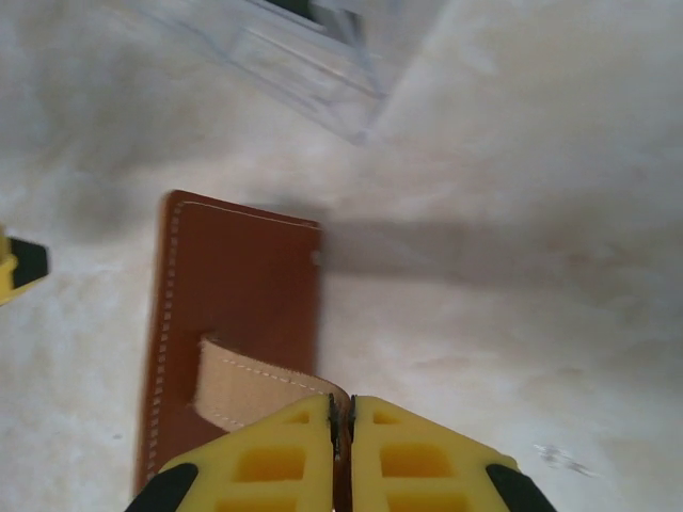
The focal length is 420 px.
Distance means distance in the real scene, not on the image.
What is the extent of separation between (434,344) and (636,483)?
75 mm

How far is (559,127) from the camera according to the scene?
0.149m

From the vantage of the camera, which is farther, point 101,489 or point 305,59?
point 101,489

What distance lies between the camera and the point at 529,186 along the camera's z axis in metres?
0.152

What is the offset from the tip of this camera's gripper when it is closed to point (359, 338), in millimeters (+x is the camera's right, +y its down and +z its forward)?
(7, -2, 84)

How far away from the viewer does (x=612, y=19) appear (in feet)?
0.474

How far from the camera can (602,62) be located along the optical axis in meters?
0.145

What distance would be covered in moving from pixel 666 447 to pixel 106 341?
27.4 centimetres

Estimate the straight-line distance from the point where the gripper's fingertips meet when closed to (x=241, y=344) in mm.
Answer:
62

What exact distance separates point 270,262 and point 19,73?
12.86 inches

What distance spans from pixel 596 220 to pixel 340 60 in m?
0.129

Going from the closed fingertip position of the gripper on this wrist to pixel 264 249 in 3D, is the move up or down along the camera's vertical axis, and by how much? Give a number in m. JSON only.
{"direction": "up", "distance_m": 0.040}

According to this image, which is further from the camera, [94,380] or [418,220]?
[94,380]

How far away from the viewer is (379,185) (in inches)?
7.06

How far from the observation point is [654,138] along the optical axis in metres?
0.136

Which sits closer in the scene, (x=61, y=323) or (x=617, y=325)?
(x=617, y=325)

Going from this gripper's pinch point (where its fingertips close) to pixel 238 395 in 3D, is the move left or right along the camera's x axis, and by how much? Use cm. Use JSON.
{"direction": "left", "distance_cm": 2.8}

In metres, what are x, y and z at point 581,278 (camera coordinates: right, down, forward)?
(0.081, 0.006, 0.142)

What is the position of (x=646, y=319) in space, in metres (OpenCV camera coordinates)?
(0.097, 0.019, 0.132)

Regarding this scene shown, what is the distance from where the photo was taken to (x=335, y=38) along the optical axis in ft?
0.522

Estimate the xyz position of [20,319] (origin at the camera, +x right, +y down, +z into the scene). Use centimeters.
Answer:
(-23.2, 4.3, 30.0)

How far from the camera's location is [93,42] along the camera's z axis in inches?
11.37

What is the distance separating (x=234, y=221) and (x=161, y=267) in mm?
31

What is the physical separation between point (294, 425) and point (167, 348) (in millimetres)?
60

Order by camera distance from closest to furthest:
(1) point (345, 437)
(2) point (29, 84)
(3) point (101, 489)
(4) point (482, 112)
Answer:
(1) point (345, 437), (4) point (482, 112), (3) point (101, 489), (2) point (29, 84)

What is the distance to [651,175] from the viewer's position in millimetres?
135

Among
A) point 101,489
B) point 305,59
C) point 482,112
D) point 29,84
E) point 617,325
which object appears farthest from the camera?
point 29,84
